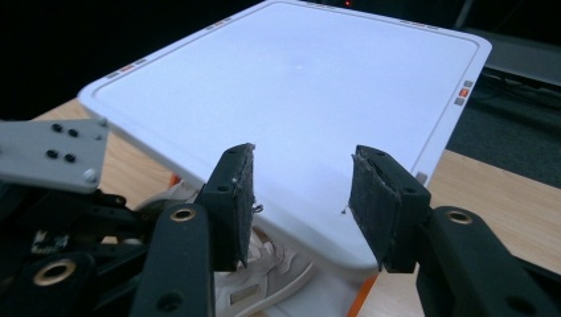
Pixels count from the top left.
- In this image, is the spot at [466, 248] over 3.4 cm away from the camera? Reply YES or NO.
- YES.
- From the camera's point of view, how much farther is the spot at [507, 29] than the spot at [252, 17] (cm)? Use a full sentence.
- From the viewpoint, the spot at [507, 29] is farther than the spot at [252, 17] by approximately 105.9 cm.
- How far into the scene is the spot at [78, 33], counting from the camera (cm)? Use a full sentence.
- In camera coordinates, the spot at [78, 33] has a depth of 87.0 cm.
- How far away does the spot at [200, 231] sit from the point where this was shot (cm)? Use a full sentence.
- The estimated depth of the spot at [200, 231] from the camera is 6.4 cm.
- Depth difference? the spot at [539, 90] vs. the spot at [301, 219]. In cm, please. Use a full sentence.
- The difference in camera distance, the spot at [539, 90] minus the spot at [301, 219], is 142.0 cm.
